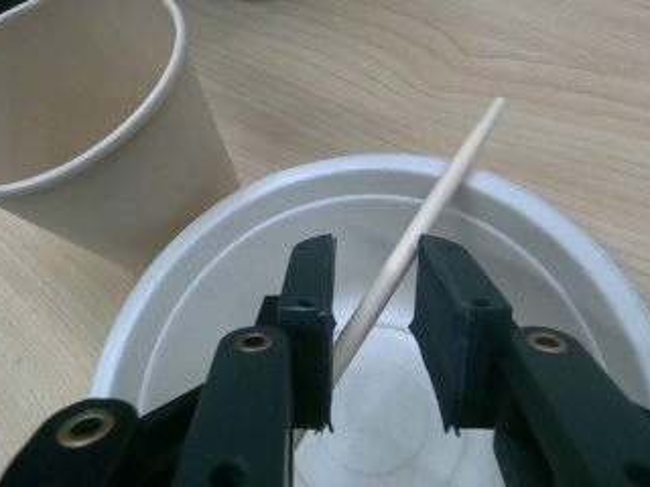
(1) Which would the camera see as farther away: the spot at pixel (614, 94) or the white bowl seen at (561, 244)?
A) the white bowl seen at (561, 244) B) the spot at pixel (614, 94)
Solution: B
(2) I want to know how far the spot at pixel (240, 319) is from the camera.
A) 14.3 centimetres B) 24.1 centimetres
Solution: A
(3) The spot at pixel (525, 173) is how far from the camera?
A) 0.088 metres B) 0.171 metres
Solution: B
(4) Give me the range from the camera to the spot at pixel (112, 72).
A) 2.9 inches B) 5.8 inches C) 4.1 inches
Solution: B
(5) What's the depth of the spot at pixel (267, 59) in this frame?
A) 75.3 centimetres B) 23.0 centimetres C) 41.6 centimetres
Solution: B
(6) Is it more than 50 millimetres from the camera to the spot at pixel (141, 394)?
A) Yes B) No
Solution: A
